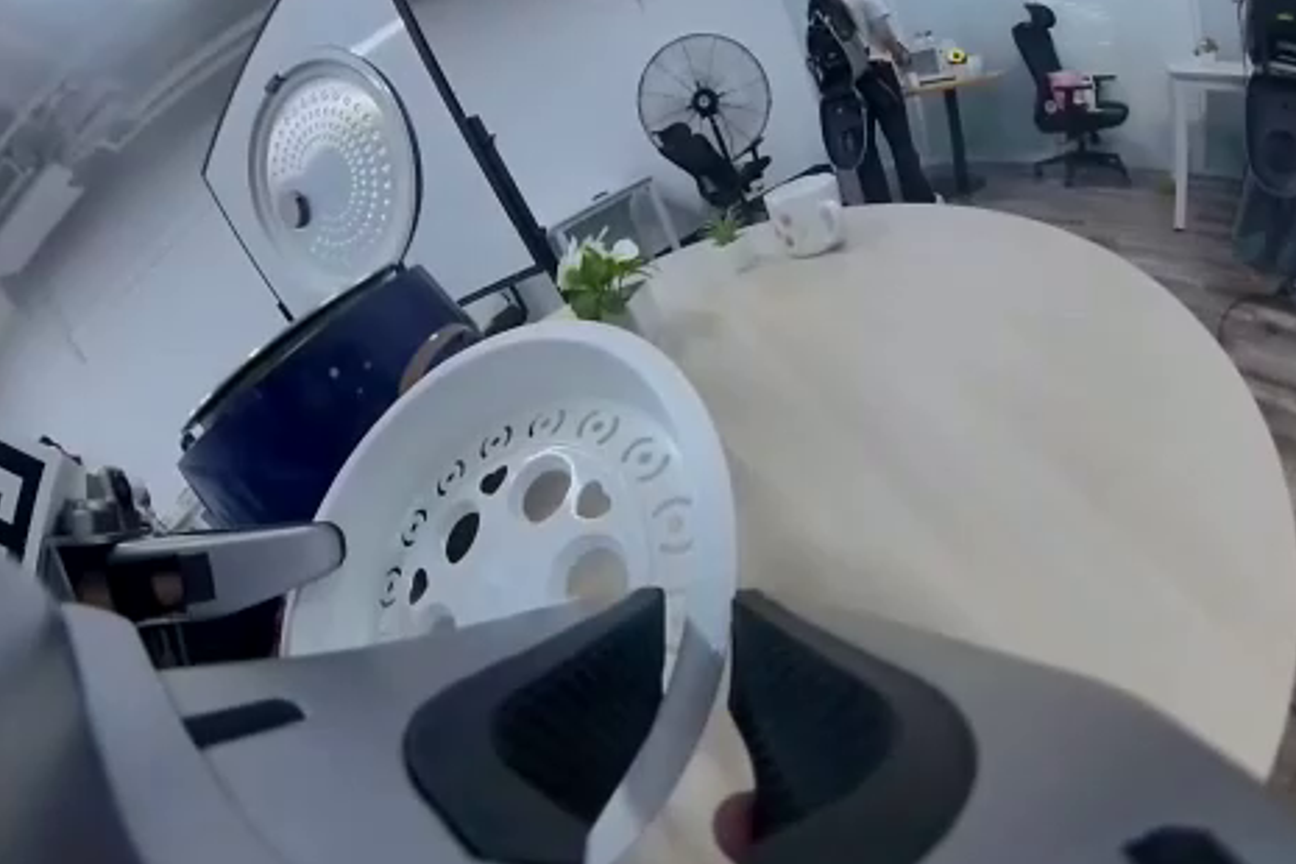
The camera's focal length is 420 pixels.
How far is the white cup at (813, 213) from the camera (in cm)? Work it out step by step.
Real size: about 8.9 cm
Edge pixels: (772, 225), (839, 206)
Size in the image = sqrt((839 - 772)^2 + (225 - 206)^2) = 70 px
Depth = focal length * real size / size in the image = 420 * 8.9 / 70 = 53.4 cm
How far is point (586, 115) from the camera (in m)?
2.80
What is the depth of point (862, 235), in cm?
53.0
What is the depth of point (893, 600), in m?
0.18
